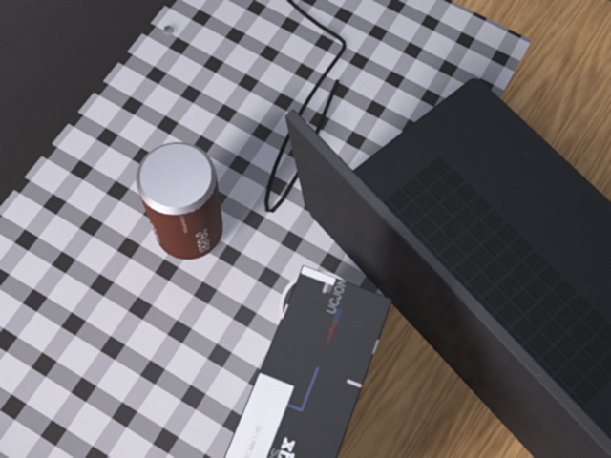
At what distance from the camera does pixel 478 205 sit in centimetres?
73.3

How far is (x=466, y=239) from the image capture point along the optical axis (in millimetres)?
719

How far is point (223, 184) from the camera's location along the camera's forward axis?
0.74 metres

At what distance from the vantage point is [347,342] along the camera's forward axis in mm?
398

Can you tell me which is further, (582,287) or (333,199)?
(582,287)

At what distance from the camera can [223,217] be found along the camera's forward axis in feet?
2.39

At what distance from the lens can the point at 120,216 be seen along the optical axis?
722mm

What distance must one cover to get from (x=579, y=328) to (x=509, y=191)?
150 millimetres

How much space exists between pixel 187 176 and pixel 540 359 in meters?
0.36

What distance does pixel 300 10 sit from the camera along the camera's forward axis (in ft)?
2.68

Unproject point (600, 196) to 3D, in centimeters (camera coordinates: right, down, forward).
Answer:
(29.7, -3.3, 74.5)

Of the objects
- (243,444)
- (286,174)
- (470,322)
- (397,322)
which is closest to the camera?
(243,444)

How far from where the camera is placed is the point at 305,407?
1.261ft

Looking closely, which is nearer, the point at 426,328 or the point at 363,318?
the point at 363,318

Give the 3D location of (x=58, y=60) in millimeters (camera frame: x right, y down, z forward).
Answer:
(-387, -264, 1160)

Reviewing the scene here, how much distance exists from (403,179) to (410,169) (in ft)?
0.05

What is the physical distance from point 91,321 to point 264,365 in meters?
0.34
